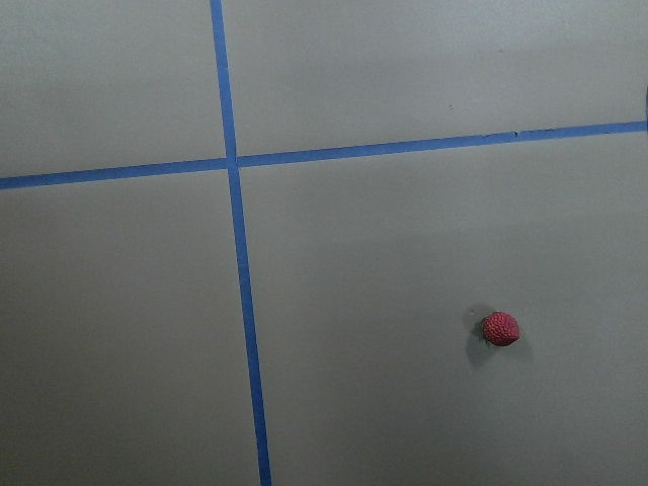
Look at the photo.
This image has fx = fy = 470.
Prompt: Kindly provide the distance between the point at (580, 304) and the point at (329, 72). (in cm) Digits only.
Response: 32.1

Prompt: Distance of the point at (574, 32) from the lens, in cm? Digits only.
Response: 44.6

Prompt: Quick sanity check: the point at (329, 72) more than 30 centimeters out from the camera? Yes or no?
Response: yes

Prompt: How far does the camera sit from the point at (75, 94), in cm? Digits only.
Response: 41.8

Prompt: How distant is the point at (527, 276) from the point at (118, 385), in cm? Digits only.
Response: 38.7

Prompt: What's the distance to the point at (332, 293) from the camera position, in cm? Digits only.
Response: 43.2

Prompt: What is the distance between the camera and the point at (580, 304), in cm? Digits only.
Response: 44.7

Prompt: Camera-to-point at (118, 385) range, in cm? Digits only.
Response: 42.1

